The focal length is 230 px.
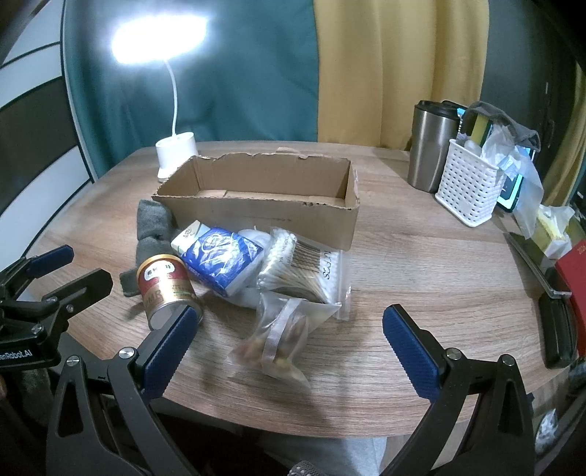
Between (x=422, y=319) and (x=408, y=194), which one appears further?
(x=408, y=194)

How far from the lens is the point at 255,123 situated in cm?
53.4

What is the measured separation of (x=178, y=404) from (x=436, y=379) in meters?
0.195

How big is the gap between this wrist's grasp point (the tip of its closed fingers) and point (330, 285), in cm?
8.1

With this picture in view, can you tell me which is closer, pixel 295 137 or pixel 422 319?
pixel 422 319

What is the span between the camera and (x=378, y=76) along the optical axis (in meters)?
0.377

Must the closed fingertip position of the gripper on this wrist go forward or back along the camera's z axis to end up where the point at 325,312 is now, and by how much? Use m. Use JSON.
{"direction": "forward", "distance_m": 0.067}

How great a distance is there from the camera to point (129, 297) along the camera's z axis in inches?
8.51

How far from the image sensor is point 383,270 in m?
0.241

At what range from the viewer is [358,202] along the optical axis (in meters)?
0.223

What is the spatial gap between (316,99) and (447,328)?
0.527m

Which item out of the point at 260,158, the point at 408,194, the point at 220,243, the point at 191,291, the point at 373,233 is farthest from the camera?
the point at 408,194

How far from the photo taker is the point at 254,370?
167 millimetres

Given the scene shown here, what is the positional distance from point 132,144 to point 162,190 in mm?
554

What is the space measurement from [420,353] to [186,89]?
68.5 cm

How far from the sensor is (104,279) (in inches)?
4.20

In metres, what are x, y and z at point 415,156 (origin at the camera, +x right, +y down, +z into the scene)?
(0.228, -0.151, 0.346)

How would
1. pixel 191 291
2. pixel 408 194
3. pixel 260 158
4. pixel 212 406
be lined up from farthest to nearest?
pixel 408 194 > pixel 260 158 > pixel 191 291 > pixel 212 406

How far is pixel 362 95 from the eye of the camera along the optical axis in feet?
1.404

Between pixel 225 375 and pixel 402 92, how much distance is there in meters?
0.631

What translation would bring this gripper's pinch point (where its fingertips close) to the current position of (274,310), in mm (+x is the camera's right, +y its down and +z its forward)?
(-13, 19, 41)

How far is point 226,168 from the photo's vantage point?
337mm

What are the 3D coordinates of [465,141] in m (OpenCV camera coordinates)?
(0.291, -0.163, 0.264)

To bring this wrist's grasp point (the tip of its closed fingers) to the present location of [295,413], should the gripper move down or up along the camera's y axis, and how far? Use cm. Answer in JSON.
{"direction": "down", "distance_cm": 10.1}

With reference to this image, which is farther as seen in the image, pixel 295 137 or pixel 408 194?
pixel 295 137

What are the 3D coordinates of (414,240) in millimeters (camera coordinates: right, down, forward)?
(168, 1, 274)

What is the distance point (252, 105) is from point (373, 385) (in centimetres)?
59.9
